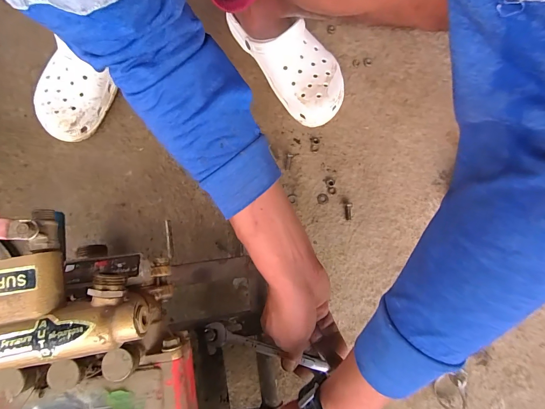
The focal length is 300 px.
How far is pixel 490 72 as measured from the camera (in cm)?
16.4

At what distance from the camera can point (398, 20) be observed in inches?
8.83

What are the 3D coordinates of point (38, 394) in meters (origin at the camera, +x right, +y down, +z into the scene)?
(-0.182, 0.148, 0.236)

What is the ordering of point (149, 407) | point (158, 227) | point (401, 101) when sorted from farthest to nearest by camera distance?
point (401, 101)
point (158, 227)
point (149, 407)

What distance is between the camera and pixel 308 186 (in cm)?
51.0

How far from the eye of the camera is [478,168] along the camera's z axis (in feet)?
0.65

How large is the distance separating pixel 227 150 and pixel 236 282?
0.25 m

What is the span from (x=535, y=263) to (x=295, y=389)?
39.0cm

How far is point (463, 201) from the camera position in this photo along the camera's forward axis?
0.20 m

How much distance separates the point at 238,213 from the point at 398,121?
14.94 inches

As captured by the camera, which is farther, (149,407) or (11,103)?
(11,103)

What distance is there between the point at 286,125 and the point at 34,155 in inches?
16.99

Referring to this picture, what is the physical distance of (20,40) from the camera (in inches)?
21.44

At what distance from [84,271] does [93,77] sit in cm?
37.7

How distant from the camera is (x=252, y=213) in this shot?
0.29m

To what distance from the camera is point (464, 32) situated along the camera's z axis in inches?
6.46

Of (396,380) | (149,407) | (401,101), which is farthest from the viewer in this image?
(401,101)

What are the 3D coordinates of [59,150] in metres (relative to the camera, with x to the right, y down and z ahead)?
(-0.358, -0.090, 0.511)

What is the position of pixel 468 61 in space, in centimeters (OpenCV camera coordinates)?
(10.9, -7.9, 16.9)

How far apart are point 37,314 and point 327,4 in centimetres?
30.1

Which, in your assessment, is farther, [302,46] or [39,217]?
[302,46]

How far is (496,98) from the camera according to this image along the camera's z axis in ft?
0.54

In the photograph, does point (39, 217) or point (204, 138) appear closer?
point (39, 217)
